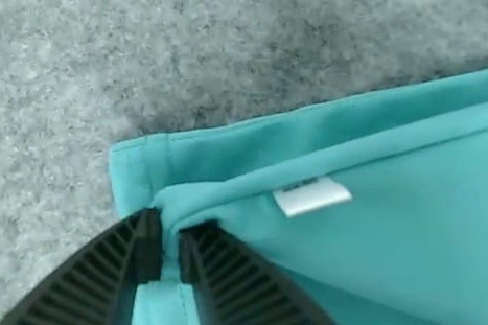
What's the end-to-end length of the small white label, in cm?
Answer:
1.8 centimetres
What is the distance between the camera and the teal shirt?
A: 12.7 centimetres
B: 22.9 centimetres
Answer:
A: 12.7 centimetres
Based on this photo, what's the distance between the small white label at pixel (311, 196) and the teal shirt at pixel (363, 236)?
A: 3.9 centimetres
B: 2.0 centimetres
C: 1.0 centimetres
Answer:
B: 2.0 centimetres
